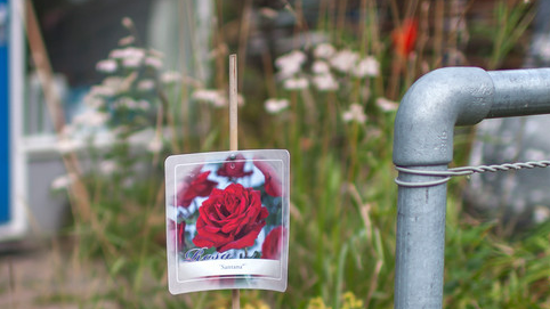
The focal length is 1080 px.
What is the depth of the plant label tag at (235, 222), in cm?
163.9
